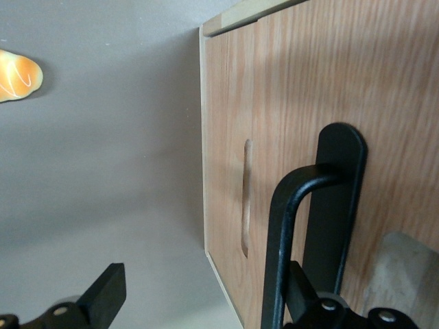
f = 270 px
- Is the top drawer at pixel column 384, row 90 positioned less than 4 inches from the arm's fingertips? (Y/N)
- N
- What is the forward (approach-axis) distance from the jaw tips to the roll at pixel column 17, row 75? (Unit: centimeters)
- 12.0 centimeters
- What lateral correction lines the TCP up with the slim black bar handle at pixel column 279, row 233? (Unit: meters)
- right by 0.039 meters
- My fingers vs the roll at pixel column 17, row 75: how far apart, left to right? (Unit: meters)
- left by 0.188 meters
